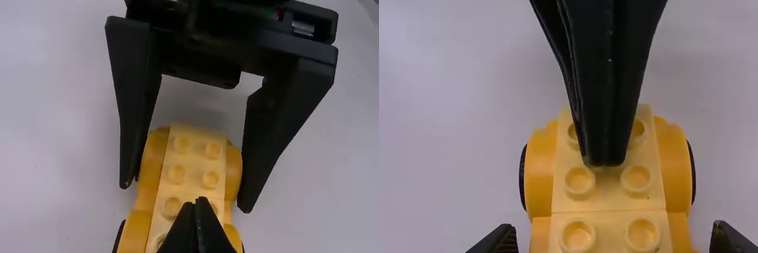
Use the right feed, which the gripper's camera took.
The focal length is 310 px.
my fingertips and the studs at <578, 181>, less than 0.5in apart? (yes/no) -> No.
